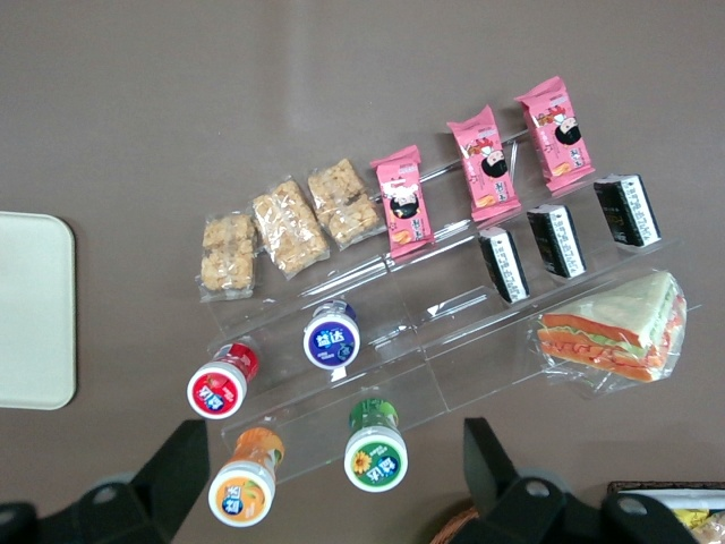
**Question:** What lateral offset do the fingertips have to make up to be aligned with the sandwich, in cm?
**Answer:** 22.0 cm to the right

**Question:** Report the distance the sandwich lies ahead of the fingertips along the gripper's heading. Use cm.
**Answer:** 20.2 cm

